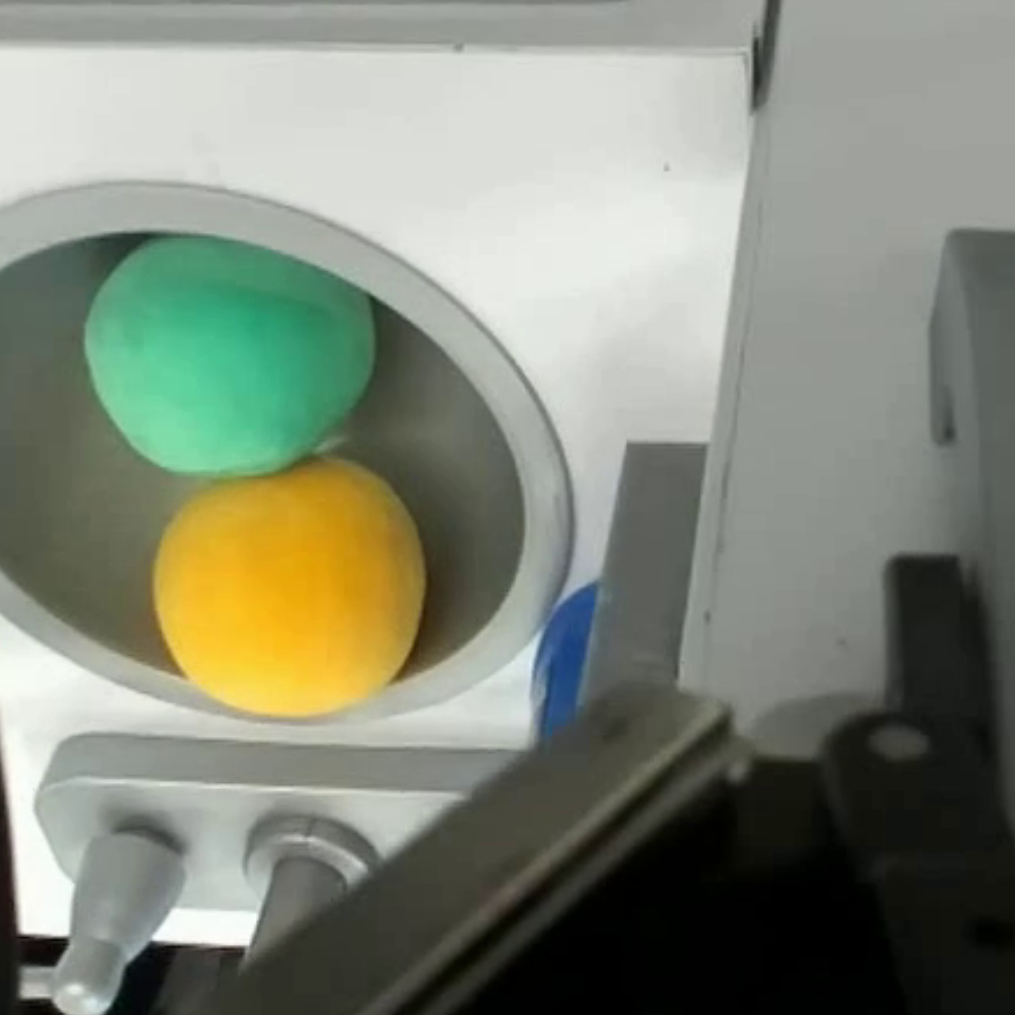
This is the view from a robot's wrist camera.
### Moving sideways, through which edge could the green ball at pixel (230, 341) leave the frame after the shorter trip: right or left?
left

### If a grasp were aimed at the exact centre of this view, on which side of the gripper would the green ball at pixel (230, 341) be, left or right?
left

